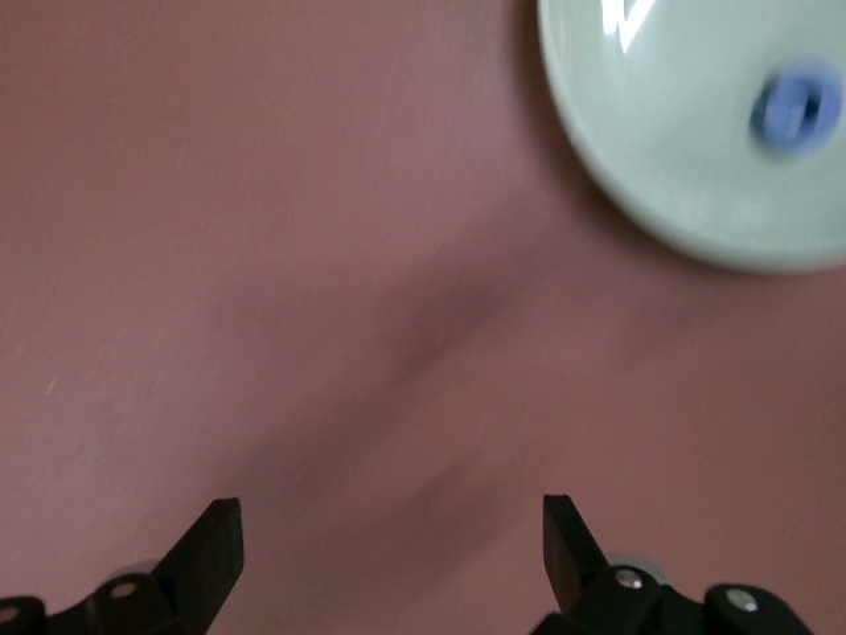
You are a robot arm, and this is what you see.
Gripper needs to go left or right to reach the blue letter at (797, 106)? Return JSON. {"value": "right"}
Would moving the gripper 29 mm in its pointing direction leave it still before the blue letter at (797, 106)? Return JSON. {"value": true}
